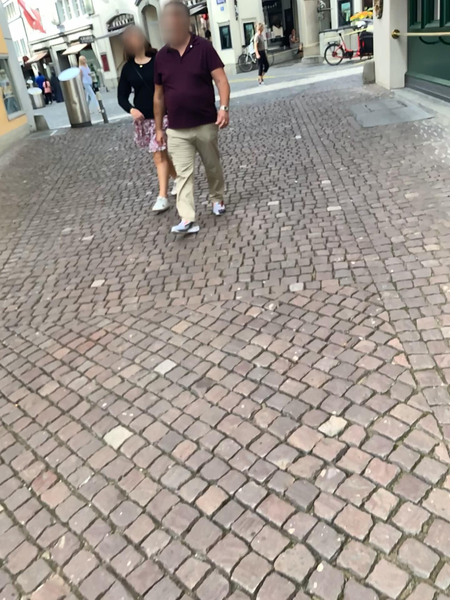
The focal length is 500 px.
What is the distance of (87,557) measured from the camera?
170 centimetres

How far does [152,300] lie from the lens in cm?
327

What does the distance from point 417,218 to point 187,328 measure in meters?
1.91

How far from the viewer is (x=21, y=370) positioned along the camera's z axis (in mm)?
2854

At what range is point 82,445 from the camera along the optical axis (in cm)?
218

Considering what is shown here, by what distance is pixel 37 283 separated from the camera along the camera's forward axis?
391cm

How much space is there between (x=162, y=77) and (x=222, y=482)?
3.48m

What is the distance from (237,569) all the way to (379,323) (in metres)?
1.44

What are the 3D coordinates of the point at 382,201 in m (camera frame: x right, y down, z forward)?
(1.27, -0.74, 4.05)

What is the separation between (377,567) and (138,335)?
1811mm

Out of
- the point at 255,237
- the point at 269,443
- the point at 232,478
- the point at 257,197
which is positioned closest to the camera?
the point at 232,478

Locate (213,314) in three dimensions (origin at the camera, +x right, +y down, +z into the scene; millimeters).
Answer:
(-62, 121, 2947)

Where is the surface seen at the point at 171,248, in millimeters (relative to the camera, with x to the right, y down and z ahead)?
(-421, -358, 4008)

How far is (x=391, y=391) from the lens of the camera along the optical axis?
2088mm

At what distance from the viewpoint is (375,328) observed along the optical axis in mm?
2521

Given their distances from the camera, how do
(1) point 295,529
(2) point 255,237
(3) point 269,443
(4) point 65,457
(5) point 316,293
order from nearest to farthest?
1. (1) point 295,529
2. (3) point 269,443
3. (4) point 65,457
4. (5) point 316,293
5. (2) point 255,237

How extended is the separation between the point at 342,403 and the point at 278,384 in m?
0.31

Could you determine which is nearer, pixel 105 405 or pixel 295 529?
pixel 295 529

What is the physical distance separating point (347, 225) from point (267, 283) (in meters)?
1.01

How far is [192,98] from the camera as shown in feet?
13.2

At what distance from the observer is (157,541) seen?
169 cm

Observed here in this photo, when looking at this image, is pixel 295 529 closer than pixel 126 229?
Yes
